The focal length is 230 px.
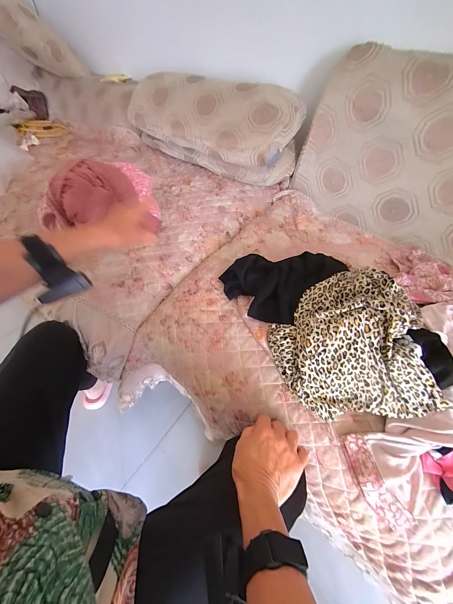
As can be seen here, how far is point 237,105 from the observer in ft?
2.28

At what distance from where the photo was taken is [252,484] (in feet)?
0.94

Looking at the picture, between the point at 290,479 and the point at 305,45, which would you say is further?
the point at 305,45

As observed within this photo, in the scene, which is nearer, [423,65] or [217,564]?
[217,564]

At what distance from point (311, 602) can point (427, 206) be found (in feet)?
2.89

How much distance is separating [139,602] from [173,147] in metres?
1.14

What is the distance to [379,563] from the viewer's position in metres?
0.40

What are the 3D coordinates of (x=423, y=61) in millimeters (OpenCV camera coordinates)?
(487, -597, 563)

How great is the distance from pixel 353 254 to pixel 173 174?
69.5cm

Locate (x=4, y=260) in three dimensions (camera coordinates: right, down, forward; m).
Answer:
(-0.282, -0.052, 0.282)

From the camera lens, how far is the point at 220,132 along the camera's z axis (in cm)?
72.5

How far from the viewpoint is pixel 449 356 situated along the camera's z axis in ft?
1.23

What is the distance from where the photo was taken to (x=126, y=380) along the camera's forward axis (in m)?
0.60

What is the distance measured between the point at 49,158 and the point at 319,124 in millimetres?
1041

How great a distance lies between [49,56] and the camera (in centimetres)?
108.1

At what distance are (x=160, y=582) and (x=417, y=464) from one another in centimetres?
38.5

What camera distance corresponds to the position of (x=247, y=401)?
42.7cm

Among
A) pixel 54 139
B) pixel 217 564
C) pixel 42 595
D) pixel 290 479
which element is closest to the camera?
pixel 42 595

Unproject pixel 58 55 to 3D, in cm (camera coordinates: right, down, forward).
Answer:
(-81.0, -118.7, 106.1)

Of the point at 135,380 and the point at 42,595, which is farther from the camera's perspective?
the point at 135,380

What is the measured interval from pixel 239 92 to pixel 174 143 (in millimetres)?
293

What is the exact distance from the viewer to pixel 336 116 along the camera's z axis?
2.233 feet

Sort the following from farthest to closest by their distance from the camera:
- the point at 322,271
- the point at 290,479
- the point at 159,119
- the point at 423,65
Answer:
1. the point at 159,119
2. the point at 423,65
3. the point at 322,271
4. the point at 290,479
